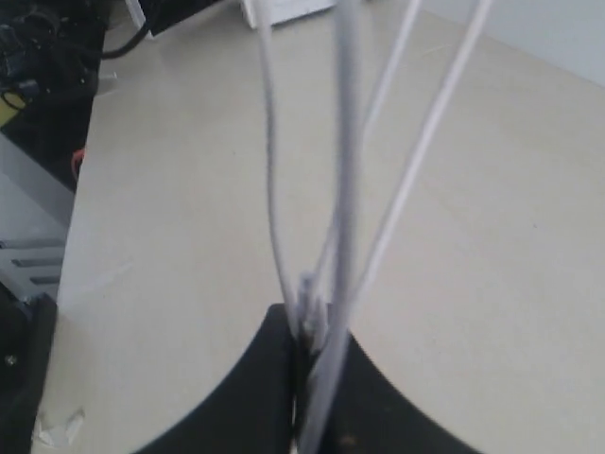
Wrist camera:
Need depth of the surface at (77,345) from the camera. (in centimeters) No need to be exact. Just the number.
45
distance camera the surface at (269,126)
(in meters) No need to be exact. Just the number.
0.70
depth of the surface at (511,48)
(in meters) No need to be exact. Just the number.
0.75
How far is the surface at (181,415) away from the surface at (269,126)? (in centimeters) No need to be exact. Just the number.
44
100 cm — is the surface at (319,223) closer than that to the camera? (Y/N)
Y
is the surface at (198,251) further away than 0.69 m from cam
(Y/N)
N
